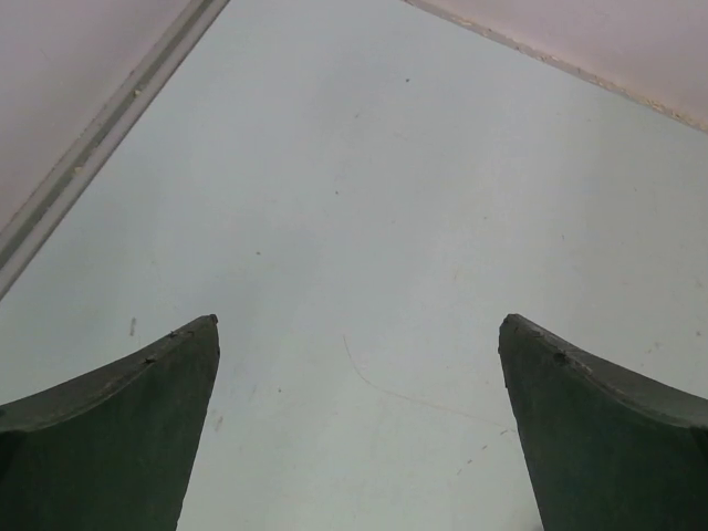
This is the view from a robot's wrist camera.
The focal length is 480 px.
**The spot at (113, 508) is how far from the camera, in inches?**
Close to 3.4 in.

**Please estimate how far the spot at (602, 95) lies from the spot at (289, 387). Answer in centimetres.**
The distance is about 45.9 cm.

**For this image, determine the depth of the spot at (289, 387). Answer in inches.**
13.4 in.

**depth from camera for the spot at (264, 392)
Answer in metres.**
I'd say 0.336 m.

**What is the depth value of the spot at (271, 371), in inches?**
It's 13.5 in away.

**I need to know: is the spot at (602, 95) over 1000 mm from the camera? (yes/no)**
no

